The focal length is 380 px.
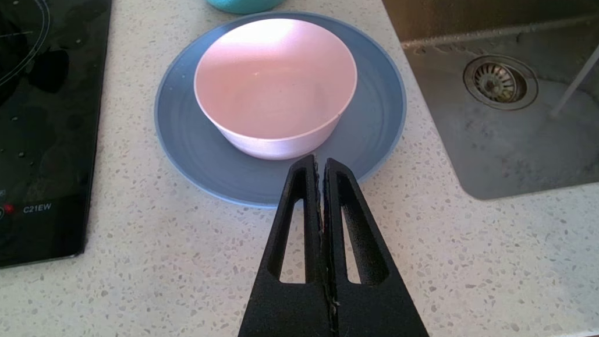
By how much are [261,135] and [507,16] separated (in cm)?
54.7

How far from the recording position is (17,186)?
0.291 meters

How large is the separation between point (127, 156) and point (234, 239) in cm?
11.5

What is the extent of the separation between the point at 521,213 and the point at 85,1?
462 millimetres

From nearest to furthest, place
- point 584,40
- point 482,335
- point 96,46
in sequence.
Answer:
1. point 482,335
2. point 96,46
3. point 584,40

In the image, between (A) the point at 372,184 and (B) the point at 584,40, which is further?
(B) the point at 584,40

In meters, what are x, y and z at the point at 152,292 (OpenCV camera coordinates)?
(-0.105, 0.089, 0.262)

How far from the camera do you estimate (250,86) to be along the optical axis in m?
0.304

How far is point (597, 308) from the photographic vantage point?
0.254 meters

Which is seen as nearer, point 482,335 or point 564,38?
point 482,335

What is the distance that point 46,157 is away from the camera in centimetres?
30.5

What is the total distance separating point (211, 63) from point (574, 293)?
29.9 centimetres

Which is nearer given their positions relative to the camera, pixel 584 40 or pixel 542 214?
pixel 542 214

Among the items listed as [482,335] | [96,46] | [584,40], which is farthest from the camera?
[584,40]

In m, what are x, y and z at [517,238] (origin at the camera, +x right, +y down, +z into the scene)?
(0.161, 0.052, 0.284)

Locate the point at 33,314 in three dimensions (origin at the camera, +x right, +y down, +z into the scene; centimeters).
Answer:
(-18.9, 10.4, 25.4)

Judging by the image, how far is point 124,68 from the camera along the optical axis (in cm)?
35.3

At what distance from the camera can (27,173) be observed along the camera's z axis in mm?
297

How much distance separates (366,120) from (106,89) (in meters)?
0.236

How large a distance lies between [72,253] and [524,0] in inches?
27.65

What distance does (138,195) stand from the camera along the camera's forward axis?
292 millimetres

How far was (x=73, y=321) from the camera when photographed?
0.828ft

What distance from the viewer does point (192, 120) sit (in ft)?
0.959
